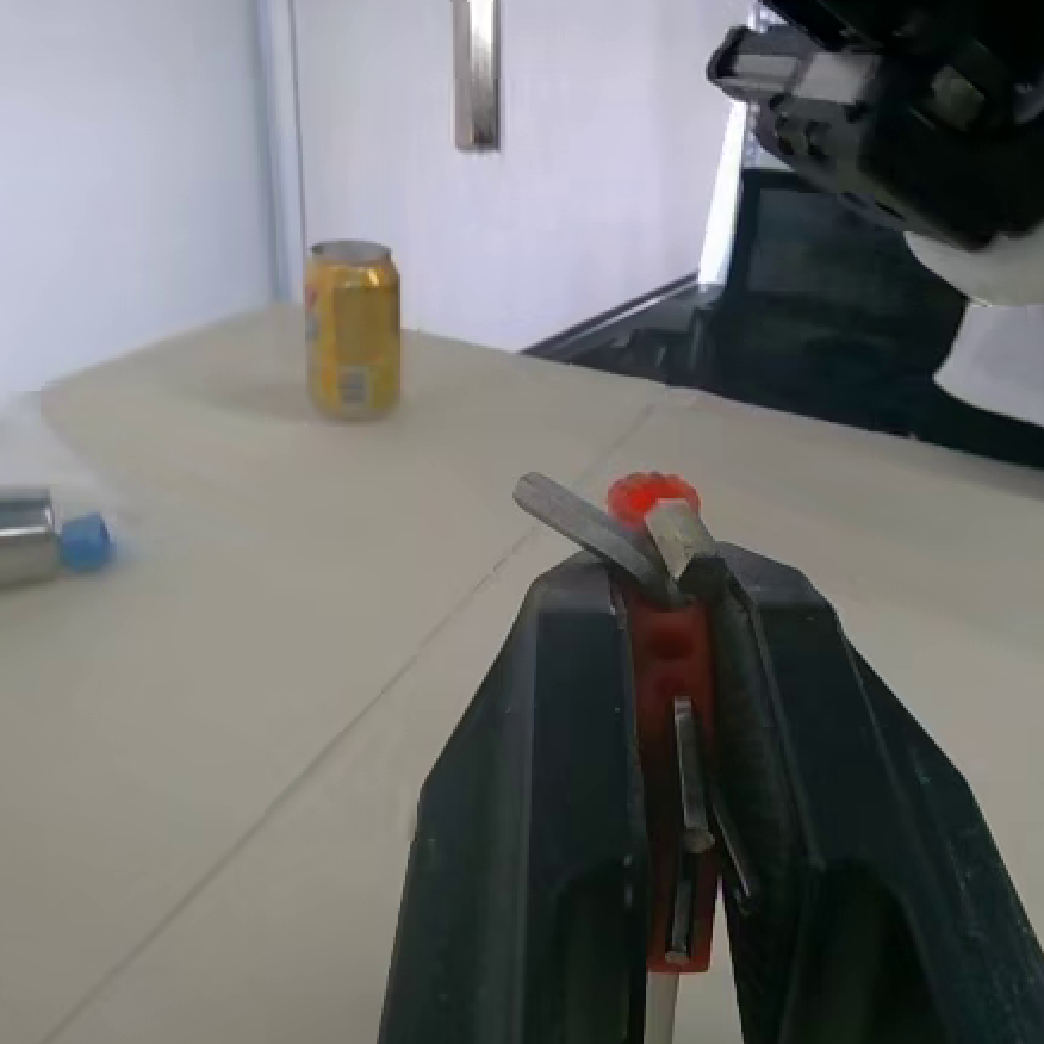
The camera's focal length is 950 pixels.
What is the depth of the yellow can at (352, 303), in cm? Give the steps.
True size ≈ 12.0 cm
Edge pixels: (352, 241), (352, 418)
Size in pixels = 418 − 241 = 177 px
Distance = focal length × true size / size in pixels = 950 × 12.0 / 177 = 64.4 cm
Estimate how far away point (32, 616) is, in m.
0.432
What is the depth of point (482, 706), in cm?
7.3
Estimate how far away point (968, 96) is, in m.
0.124
